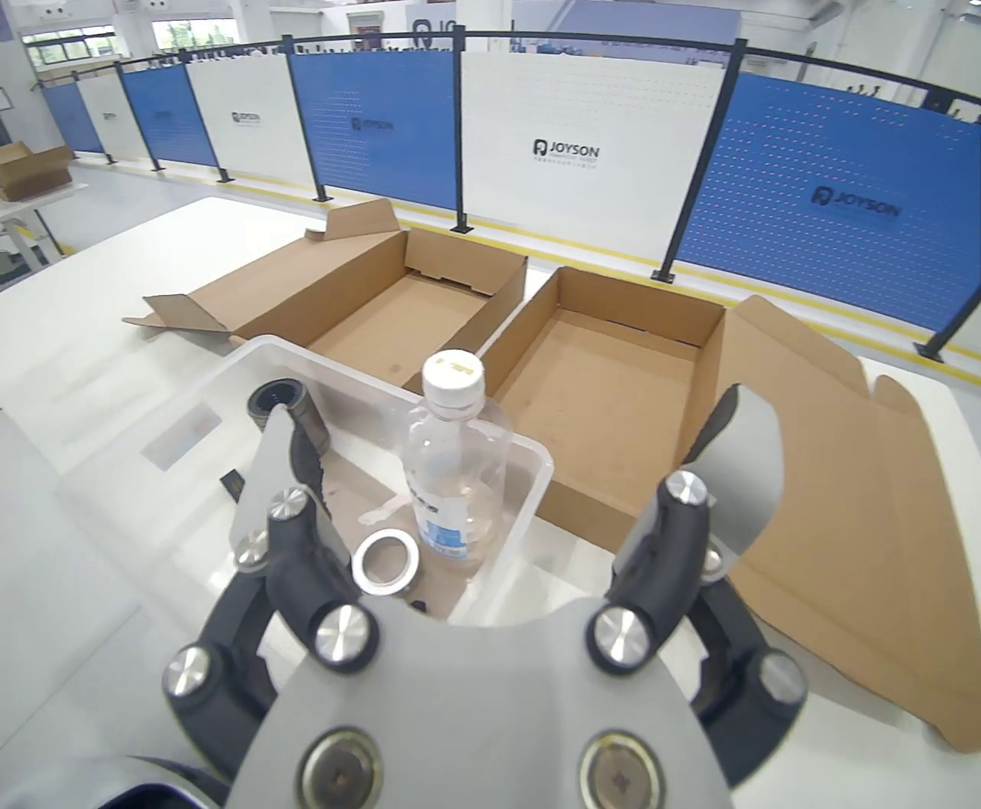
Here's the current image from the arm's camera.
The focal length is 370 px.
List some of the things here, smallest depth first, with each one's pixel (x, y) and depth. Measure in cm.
- clear plastic bottle: [457, 440], 19.3 cm
- open cardboard box: [861, 561], 26.4 cm
- silver metal ring: [401, 581], 26.8 cm
- clear plastic bin: [154, 498], 29.0 cm
- black metal cylinder: [292, 393], 33.6 cm
- open cardboard box: [365, 293], 54.4 cm
- white partition panel: [595, 152], 186.3 cm
- blue partition panel: [381, 123], 242.1 cm
- white partition panel: [249, 112], 300.7 cm
- blue partition panel: [165, 108], 347.0 cm

